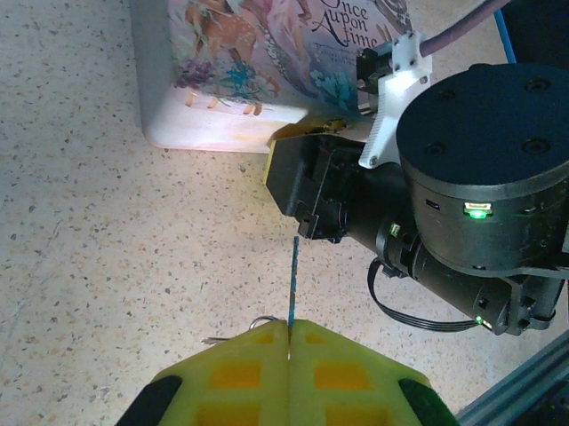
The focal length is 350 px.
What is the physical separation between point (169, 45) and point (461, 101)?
0.494 feet

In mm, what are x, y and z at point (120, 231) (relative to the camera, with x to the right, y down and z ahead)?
(-110, 13, 232)

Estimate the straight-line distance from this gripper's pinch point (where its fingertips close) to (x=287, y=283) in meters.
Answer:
0.203

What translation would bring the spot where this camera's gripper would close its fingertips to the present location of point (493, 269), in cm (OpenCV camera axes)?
(7.7, -1.3, 3.5)

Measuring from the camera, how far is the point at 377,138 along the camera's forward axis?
20.5 cm

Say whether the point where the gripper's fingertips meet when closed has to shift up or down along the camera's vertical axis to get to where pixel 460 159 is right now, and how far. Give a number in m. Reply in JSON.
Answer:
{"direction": "up", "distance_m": 0.051}

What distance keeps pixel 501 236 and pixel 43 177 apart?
0.246 meters

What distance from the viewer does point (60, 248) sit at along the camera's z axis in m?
0.211

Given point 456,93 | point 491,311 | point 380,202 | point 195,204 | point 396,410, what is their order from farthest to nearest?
1. point 195,204
2. point 380,202
3. point 491,311
4. point 456,93
5. point 396,410

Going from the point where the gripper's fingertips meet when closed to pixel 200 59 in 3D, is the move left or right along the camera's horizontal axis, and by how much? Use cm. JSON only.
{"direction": "left", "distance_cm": 4.9}

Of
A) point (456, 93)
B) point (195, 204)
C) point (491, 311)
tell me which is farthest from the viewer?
point (195, 204)

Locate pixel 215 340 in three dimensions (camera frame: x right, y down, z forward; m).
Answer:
(-0.050, 0.092, 0.249)

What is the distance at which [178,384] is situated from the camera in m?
0.061

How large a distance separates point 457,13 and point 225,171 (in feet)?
1.905

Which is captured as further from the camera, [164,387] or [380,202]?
[380,202]

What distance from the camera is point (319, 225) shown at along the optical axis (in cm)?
21.8

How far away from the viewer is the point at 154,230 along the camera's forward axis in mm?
244

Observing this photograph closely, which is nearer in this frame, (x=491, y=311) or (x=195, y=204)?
(x=491, y=311)

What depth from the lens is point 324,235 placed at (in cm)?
22.4

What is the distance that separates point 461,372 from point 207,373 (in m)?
0.427

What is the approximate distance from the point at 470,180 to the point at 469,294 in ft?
0.265

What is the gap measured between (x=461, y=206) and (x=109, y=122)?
23.2 centimetres

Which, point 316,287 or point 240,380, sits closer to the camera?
point 240,380

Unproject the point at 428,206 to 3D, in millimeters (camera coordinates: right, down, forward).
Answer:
(50, -2, 119)

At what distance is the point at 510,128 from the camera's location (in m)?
0.107

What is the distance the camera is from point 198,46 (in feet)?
0.640

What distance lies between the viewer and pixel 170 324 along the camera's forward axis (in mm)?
236
